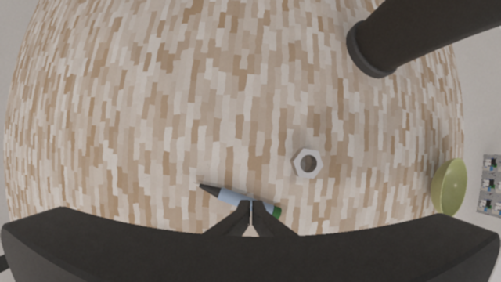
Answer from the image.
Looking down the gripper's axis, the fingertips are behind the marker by 6 cm.
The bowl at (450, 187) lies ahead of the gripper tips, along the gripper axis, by 9 cm.
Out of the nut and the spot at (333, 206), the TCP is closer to the nut.
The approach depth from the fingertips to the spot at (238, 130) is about 8 cm.
